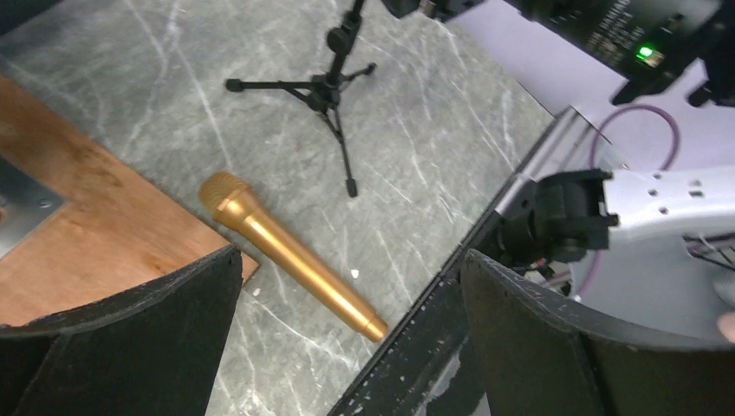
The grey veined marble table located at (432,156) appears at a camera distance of 50.4 centimeters.
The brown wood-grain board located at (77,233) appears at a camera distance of 33.5 centimeters.
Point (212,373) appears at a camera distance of 12.2 centimeters.
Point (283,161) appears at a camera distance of 43.5 centimeters.
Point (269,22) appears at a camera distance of 49.3 centimeters.
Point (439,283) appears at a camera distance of 44.6 centimeters.
